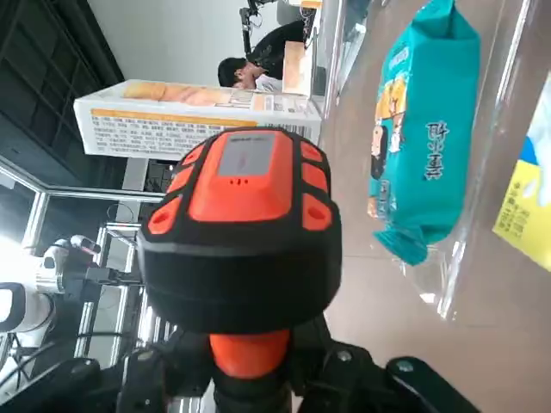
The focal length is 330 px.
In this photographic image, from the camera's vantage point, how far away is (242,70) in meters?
2.282

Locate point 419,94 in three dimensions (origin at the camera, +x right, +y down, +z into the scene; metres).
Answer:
(0.063, -0.051, 0.147)

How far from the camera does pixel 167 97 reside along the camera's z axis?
0.231m

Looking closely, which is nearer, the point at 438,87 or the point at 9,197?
the point at 438,87

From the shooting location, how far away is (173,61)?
488.8 cm

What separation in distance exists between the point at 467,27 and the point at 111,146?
0.209m

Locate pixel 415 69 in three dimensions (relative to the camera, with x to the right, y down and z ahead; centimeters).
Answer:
(6.0, -6.2, 14.5)

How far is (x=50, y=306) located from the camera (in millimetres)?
825

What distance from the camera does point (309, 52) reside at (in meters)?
1.399

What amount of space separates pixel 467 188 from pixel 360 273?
0.435 m

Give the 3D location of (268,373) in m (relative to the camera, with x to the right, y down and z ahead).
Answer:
(-0.003, 0.055, 0.110)

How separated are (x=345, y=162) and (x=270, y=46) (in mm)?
1150

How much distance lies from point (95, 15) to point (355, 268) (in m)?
5.201

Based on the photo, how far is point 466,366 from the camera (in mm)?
257

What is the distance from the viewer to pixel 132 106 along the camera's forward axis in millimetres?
210

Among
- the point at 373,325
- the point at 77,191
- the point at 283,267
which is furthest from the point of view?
the point at 77,191

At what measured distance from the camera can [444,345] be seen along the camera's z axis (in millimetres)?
292

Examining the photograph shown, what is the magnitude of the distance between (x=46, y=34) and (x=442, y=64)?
4.693 meters

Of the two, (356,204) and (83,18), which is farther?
(83,18)

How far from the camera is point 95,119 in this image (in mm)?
210

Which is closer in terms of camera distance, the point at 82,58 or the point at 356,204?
the point at 356,204

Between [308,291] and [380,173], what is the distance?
0.355 ft

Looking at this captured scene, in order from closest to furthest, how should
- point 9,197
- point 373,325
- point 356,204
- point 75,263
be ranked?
point 373,325
point 356,204
point 75,263
point 9,197
